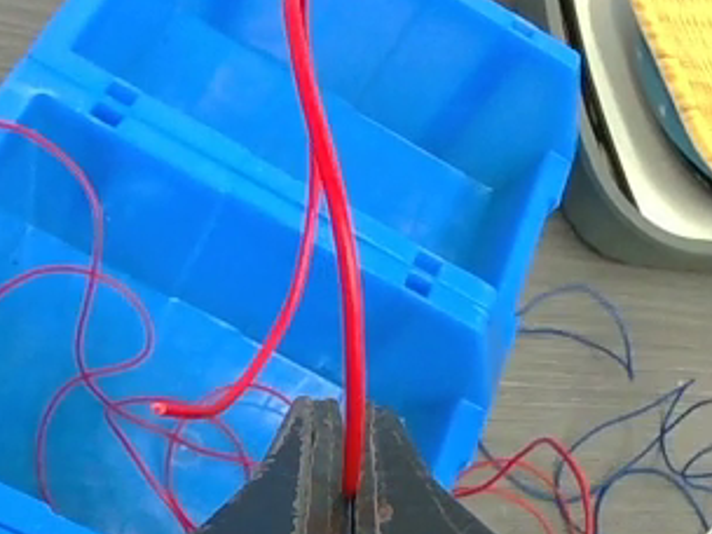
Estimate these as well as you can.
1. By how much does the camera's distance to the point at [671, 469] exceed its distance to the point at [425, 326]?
13.0cm
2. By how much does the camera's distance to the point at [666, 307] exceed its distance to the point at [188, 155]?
19.9cm
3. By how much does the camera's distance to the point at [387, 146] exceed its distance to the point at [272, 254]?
14.3cm
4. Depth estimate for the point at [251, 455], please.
42.3cm
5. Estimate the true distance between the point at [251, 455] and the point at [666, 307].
27.2cm
